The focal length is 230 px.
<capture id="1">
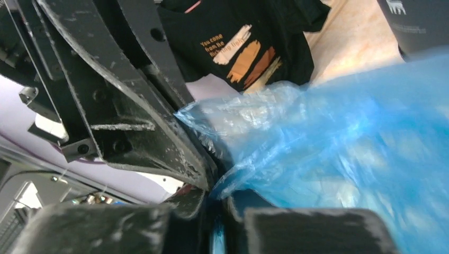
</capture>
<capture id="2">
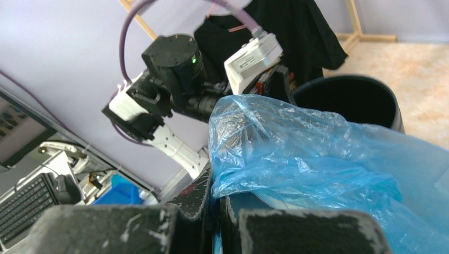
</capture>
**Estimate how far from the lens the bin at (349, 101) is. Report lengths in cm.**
46.6

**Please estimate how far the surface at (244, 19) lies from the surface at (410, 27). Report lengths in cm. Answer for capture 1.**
33.5

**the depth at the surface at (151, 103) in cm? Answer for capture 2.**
33.3

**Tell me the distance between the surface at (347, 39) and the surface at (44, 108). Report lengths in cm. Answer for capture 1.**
67.7

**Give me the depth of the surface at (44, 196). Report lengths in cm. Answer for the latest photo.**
71.7

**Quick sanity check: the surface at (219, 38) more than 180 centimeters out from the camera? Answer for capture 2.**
nope

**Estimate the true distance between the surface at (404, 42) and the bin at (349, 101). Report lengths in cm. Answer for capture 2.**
48.7

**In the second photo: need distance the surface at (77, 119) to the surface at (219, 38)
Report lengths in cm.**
55.3

